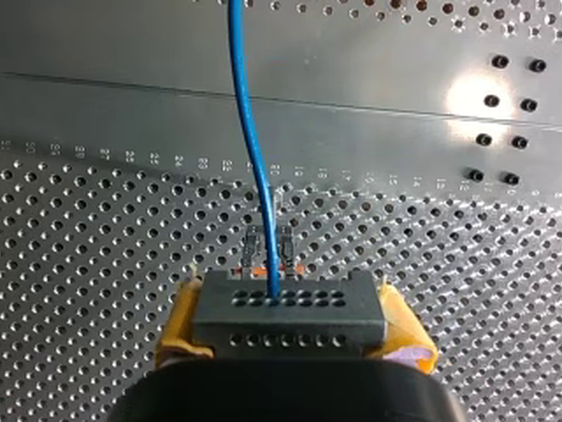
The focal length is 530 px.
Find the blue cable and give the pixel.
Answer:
(250,132)

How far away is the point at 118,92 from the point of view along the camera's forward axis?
42.1 cm

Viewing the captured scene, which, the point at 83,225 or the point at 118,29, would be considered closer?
the point at 118,29

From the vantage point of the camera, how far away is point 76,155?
43.5cm

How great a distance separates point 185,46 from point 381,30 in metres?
0.152

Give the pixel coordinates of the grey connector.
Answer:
(290, 312)

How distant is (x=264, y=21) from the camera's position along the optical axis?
408 mm

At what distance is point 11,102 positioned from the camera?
1.386 feet

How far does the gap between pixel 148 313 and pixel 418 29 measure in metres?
0.330

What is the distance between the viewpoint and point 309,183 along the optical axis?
44.4 cm

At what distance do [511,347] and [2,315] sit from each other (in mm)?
465

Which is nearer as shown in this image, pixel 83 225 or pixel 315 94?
pixel 315 94

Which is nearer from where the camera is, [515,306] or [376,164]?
[376,164]

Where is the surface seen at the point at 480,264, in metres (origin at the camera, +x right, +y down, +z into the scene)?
(0.176, 0.047, 0.466)

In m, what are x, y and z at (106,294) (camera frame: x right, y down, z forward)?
(-0.156, 0.075, 0.472)

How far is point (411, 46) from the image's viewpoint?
0.414 meters

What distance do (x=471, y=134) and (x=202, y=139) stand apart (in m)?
0.219

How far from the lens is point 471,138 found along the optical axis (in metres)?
0.434

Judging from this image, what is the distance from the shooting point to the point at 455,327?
1.583 ft
